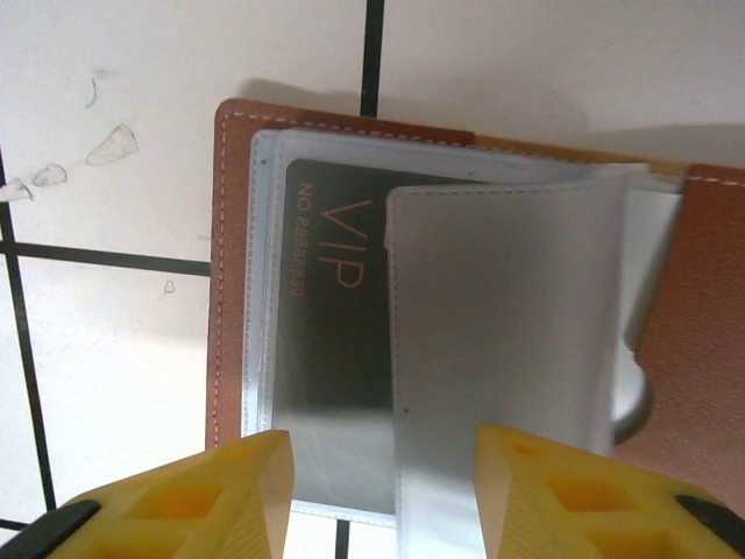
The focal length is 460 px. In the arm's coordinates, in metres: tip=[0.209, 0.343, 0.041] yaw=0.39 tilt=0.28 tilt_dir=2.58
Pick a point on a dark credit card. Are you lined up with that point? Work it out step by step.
Dark credit card: pixel (332, 366)
Where the gripper would land: (389, 426)
Offset right in the picture ≈ -0.014 m
Offset up in the picture ≈ 0.012 m
Picture right, in the arm's axes = (cos(yaw), sin(yaw)) = (cos(0.39), sin(0.39)) = (0.925, 0.380)
Picture up, in the arm's axes = (-sin(yaw), cos(yaw)) = (-0.380, 0.925)
Move = offset right × picture right + offset up × picture up = -0.014 × (0.925, 0.380) + 0.012 × (-0.380, 0.925) = (-0.018, 0.006) m
Goal = tip + move = (0.209, 0.343) + (-0.018, 0.006) = (0.191, 0.349) m
Length of the move = √((-0.018)² + 0.006²) = 0.019 m
Lined up (within 0.02 m)? 0.019 < 0.02, so yes
